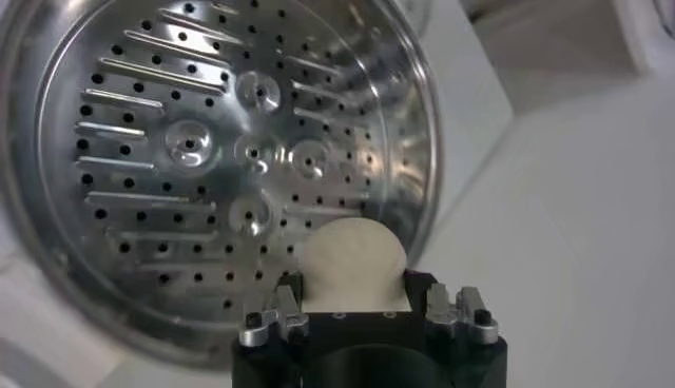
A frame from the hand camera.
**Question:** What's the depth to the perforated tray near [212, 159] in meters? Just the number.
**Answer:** 0.276

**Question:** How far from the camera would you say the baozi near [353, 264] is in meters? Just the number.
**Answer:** 0.216

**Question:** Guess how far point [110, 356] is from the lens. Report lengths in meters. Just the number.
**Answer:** 0.203

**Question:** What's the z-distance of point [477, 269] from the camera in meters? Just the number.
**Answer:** 0.500

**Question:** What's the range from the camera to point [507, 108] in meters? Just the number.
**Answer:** 0.713

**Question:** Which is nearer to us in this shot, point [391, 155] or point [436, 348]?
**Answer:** point [436, 348]

